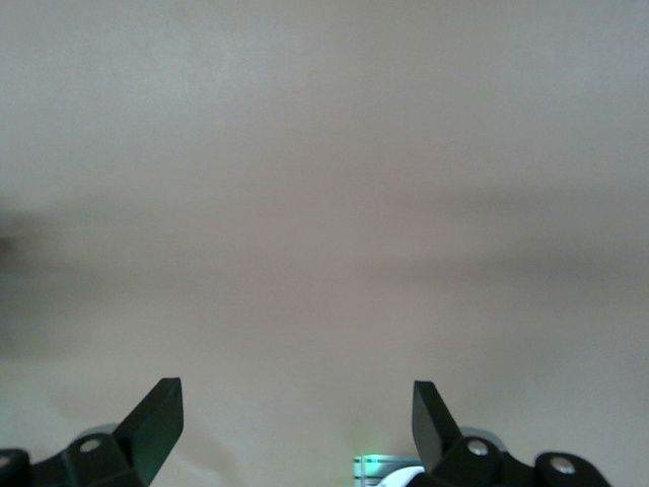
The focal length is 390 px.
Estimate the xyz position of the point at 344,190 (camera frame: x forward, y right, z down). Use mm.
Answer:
(516, 22, -72)

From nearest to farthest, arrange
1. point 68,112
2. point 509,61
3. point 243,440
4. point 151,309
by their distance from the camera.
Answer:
point 509,61
point 68,112
point 151,309
point 243,440

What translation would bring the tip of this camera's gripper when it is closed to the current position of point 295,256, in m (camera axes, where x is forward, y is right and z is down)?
(0.388, -0.033, -0.044)

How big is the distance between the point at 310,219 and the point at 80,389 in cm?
49.9

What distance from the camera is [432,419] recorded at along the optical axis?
0.120m

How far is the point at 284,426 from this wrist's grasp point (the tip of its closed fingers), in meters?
0.556

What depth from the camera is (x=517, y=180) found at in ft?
1.633

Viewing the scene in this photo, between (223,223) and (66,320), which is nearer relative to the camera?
(223,223)

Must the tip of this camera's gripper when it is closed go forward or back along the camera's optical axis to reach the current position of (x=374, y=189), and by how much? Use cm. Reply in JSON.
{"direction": "forward", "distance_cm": 34.9}

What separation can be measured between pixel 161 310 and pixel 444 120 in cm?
48.4

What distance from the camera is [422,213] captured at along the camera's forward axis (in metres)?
0.520

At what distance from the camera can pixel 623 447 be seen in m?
0.629

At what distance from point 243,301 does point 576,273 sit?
0.470m

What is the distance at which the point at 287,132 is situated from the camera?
49.5cm

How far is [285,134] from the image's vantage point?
49.6 centimetres

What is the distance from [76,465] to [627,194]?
60.8 centimetres

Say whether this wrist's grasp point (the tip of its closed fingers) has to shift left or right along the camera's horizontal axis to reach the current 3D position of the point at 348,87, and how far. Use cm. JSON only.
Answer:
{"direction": "right", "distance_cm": 3.6}

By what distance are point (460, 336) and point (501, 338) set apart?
5.9 centimetres

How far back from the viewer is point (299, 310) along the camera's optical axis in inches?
22.86

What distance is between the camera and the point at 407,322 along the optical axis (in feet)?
1.892

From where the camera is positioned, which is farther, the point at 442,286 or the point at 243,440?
the point at 243,440

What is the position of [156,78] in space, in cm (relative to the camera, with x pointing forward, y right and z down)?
(48.2, -21.1, -20.6)

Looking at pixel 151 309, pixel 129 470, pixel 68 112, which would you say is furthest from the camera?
pixel 151 309

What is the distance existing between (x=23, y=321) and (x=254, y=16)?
1.896 feet

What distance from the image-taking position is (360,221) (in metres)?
0.529

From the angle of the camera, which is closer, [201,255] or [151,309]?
[201,255]

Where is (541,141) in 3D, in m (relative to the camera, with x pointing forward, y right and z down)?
(0.480, 0.264, -0.128)
